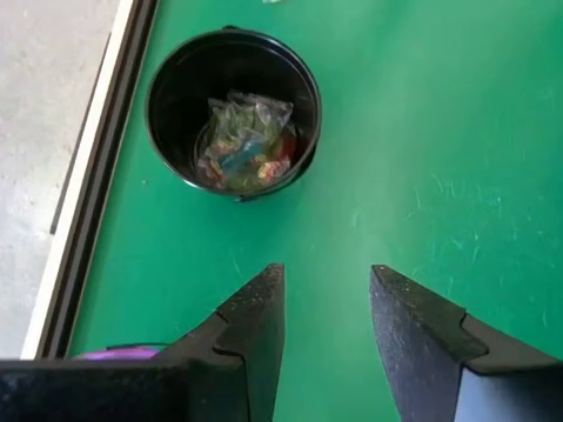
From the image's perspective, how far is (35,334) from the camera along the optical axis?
0.384 m

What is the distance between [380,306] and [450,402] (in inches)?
1.36

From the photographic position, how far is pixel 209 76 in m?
0.378

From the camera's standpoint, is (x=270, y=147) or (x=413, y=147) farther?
(x=413, y=147)

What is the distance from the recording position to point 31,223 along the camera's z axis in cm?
123.2

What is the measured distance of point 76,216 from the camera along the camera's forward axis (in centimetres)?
40.0

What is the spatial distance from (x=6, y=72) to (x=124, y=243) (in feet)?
4.267

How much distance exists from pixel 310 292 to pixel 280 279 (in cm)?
31.8

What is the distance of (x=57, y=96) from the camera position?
51.46 inches

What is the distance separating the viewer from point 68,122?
1.290m

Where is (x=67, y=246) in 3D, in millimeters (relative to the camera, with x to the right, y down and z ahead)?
(-218, 36, 394)

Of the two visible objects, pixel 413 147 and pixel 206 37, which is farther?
pixel 413 147

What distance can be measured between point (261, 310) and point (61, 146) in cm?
142.0

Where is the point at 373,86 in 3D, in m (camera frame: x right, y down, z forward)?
(0.108, -0.147, 0.447)

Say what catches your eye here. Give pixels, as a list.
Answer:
- purple bowl [111, 353]

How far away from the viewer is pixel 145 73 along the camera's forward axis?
44.6 cm

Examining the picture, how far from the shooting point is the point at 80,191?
0.405m

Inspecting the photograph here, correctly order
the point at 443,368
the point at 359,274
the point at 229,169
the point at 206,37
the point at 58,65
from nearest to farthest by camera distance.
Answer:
the point at 443,368 < the point at 206,37 < the point at 229,169 < the point at 359,274 < the point at 58,65
